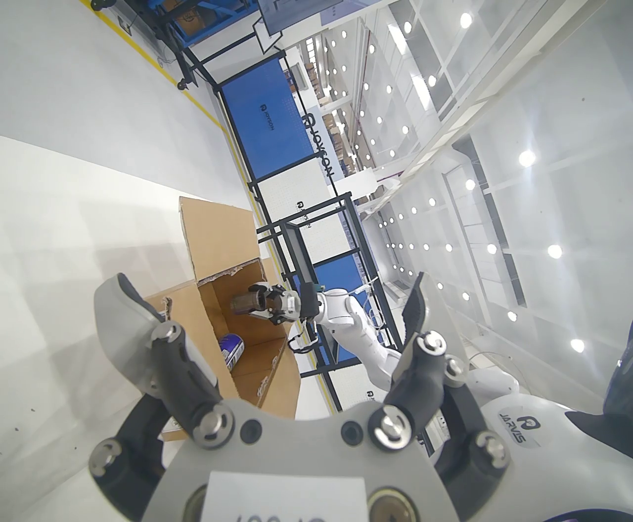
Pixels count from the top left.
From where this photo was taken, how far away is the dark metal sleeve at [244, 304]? approximately 0.54 metres
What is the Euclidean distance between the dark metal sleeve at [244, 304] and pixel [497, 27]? approximately 5.03 metres
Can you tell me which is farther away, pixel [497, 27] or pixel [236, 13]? pixel [497, 27]
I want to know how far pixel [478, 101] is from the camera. approximately 3.63 metres
